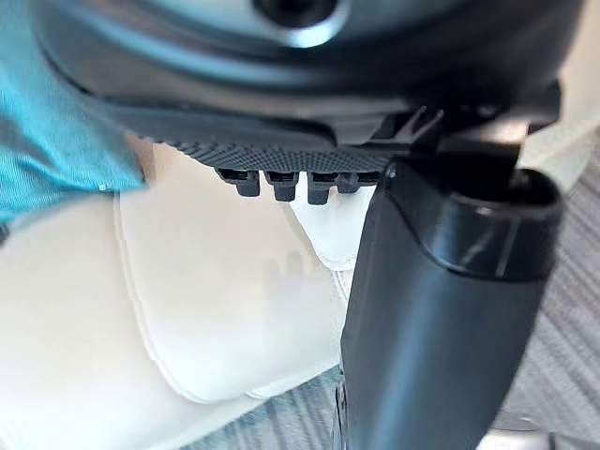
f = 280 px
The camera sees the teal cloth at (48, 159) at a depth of 11.4 in.
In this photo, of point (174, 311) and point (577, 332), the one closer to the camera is point (174, 311).
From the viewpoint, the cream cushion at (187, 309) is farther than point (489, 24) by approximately 9.3 in.
